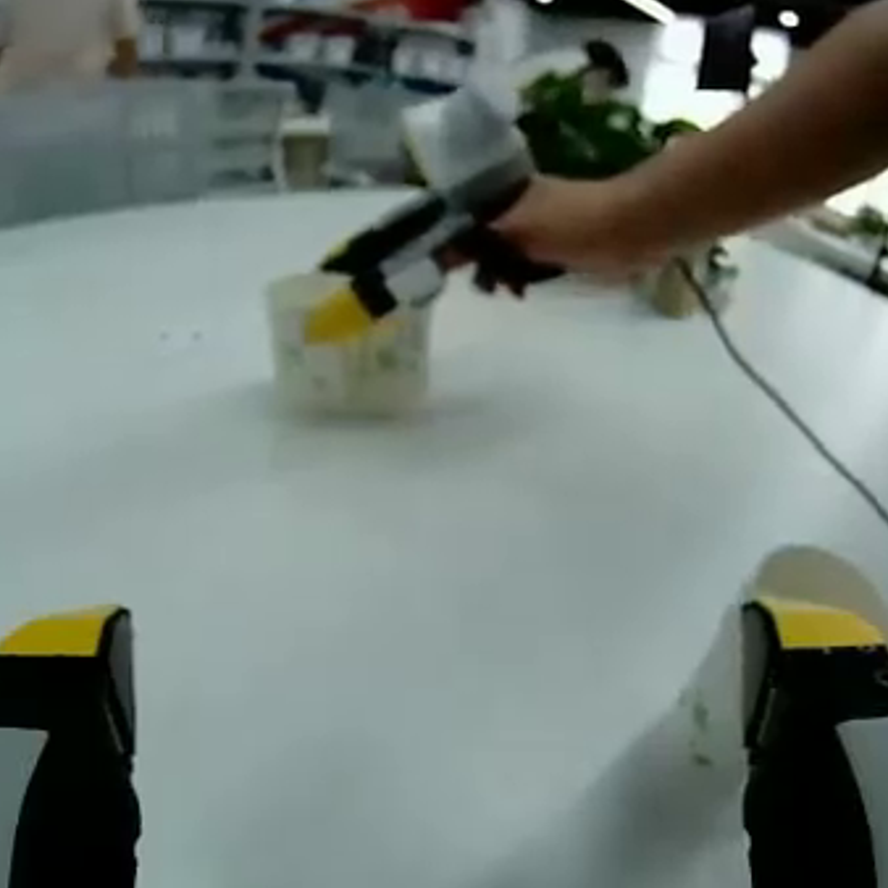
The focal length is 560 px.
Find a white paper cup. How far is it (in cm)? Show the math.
Position in the image: (377, 374)
Endpoints: (271, 345), (426, 345)
Size in the image = 426 − 271 = 155 px
True size ≈ 11.1 cm
Depth = focal length × true size / size in the image = 560 × 11.1 / 155 = 40.1 cm
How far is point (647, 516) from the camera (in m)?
0.351
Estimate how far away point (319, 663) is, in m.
0.231
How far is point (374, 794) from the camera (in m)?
0.176
